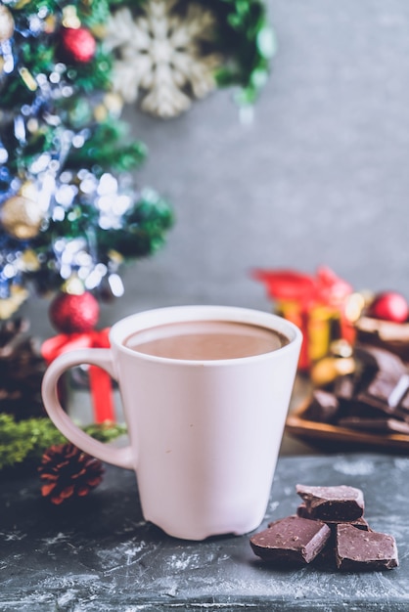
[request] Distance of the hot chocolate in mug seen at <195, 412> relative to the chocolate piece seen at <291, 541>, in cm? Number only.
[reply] 7.0
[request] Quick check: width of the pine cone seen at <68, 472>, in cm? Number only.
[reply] 3.2
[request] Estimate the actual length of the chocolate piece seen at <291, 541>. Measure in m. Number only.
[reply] 0.035
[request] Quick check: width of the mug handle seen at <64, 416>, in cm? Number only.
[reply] 3.6
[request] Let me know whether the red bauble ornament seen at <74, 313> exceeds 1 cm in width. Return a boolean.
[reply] True
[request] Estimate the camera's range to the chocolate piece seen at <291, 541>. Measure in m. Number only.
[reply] 0.439
